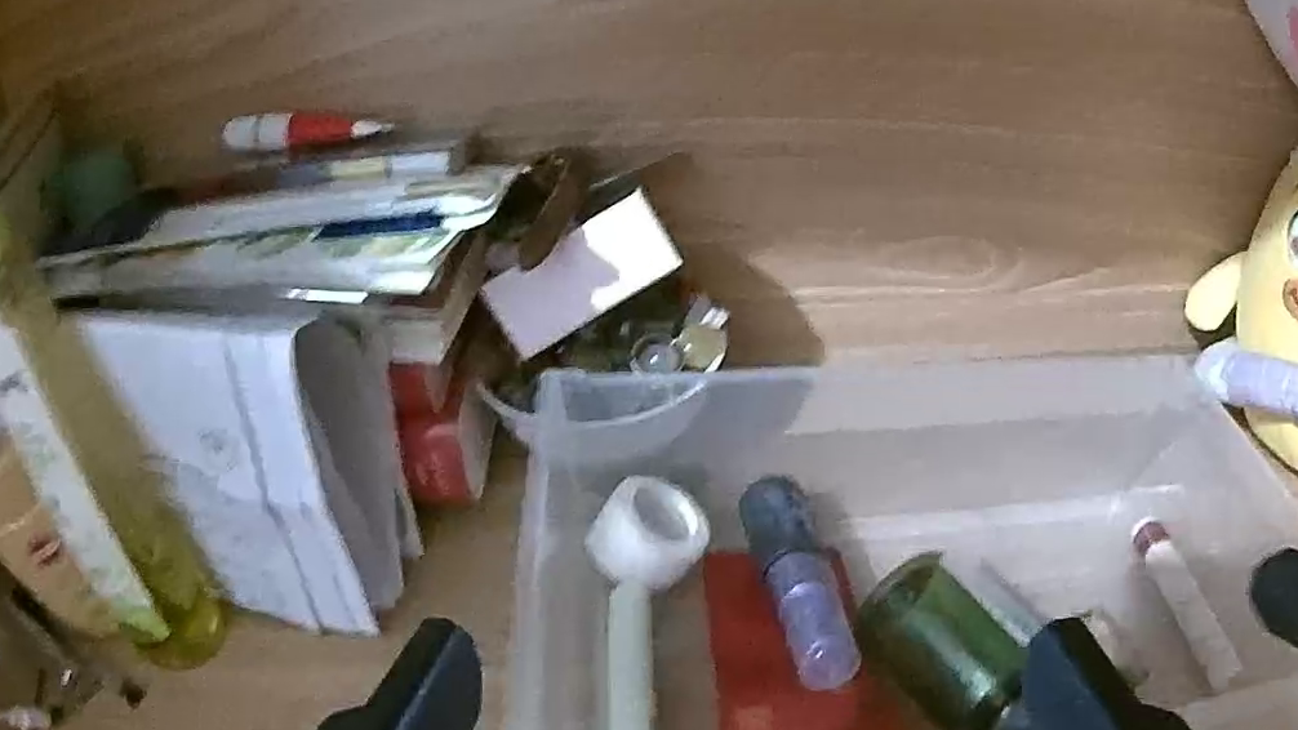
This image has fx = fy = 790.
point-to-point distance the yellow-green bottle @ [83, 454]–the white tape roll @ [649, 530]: 20.1 centimetres.
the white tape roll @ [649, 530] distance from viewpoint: 27.0 centimetres.
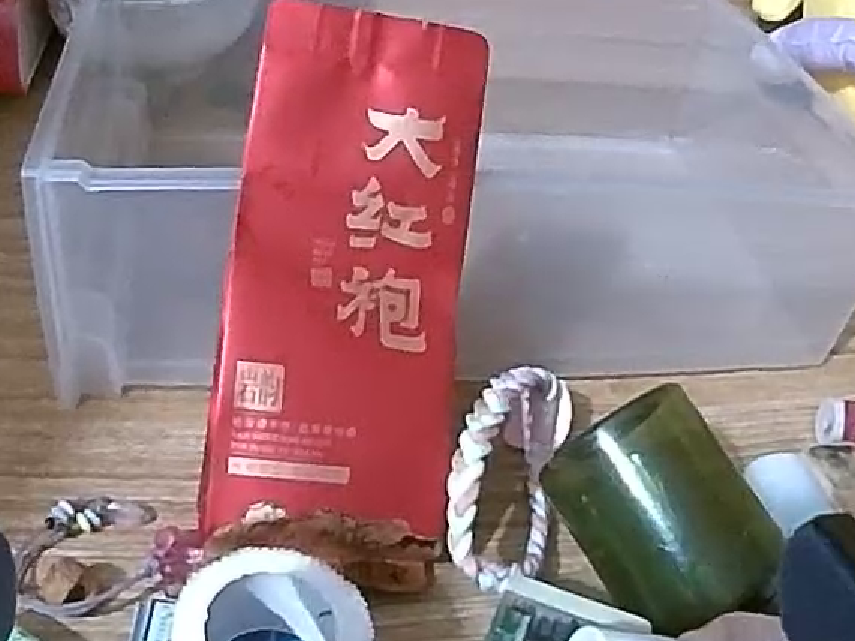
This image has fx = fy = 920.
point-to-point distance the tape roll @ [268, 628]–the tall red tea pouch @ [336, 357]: 6.1 centimetres.
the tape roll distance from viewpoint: 17.6 centimetres.
